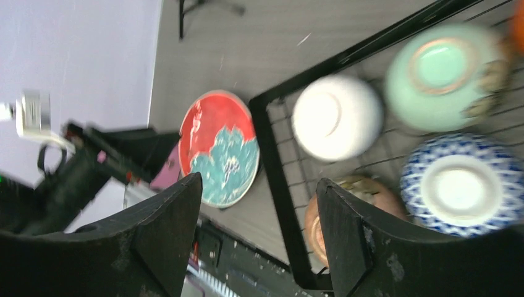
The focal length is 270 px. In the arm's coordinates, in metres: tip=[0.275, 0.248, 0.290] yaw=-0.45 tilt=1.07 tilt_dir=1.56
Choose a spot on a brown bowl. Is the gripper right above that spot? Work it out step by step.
Brown bowl: at (363, 187)
Where the gripper would land: (379, 168)
Gap right in the image ≈ -0.007 m
Gap up in the image ≈ -0.021 m
Image right, in the arm's axes = (cos(yaw), sin(yaw)) = (cos(-0.45), sin(-0.45)) = (0.900, -0.435)
Image up, in the arm's axes = (-sin(yaw), cos(yaw)) = (0.435, 0.900)
Move = gap right × image right + gap up × image up = -0.007 × (0.900, -0.435) + (-0.021) × (0.435, 0.900) = (-0.015, -0.016) m
Goal = tip + move = (0.275, 0.248) + (-0.015, -0.016) = (0.260, 0.232) m
Distance to move = √((-0.015)² + (-0.016)²) = 0.022 m
Lined up (within 0.02 m)? 0.022 ≥ 0.02, so no
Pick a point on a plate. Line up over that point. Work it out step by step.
Plate: at (219, 153)
Where the gripper would land: (379, 168)
Gap right in the image ≈ -0.294 m
Gap up in the image ≈ 0.022 m
Image right, in the arm's axes = (cos(yaw), sin(yaw)) = (cos(-0.45), sin(-0.45)) = (0.900, -0.435)
Image up, in the arm's axes = (-sin(yaw), cos(yaw)) = (0.435, 0.900)
Move = gap right × image right + gap up × image up = -0.294 × (0.900, -0.435) + 0.022 × (0.435, 0.900) = (-0.255, 0.148) m
Goal = tip + move = (0.275, 0.248) + (-0.255, 0.148) = (0.020, 0.396) m
Distance to move = √((-0.255)² + 0.148²) = 0.295 m
Already lined up (within 0.02 m)? 0.295 ≥ 0.02, so no
